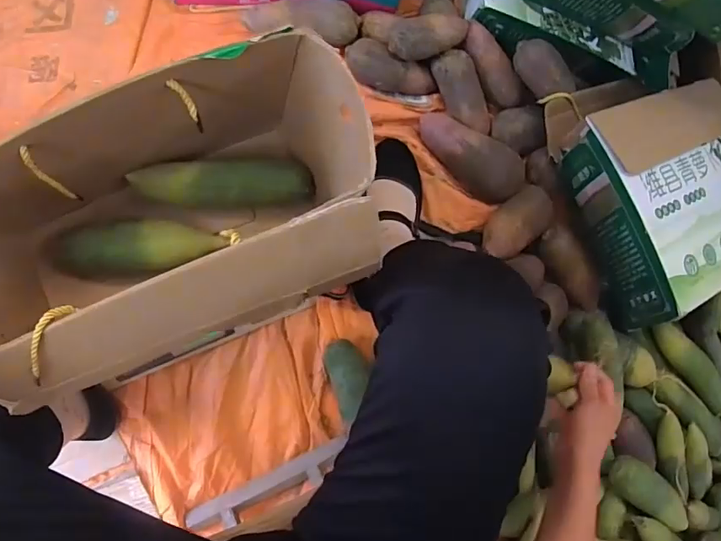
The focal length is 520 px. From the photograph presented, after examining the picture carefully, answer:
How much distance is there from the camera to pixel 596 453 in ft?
1.538

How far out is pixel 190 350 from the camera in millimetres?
673

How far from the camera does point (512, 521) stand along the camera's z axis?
0.690 m

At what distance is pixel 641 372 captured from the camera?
732mm

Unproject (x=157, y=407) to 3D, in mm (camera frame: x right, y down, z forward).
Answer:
(-282, 192, 665)

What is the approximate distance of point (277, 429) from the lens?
0.708 m

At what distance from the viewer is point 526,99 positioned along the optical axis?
752 millimetres

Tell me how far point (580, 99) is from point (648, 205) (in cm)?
21.1

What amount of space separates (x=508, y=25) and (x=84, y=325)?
0.715 meters

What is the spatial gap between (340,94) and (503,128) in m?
0.431

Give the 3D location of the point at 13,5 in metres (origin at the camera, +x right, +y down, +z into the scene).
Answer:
(-0.533, -0.491, 0.656)

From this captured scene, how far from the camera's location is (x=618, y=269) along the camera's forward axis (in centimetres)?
65.9

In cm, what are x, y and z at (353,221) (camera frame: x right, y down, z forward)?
(-0.5, -3.6, 38.9)

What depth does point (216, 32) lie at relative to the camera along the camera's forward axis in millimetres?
720

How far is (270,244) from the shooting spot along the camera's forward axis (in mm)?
367

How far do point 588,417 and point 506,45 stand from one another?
21.11 inches

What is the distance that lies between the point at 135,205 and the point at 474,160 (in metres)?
0.448

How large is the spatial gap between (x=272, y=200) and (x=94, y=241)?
0.210 meters
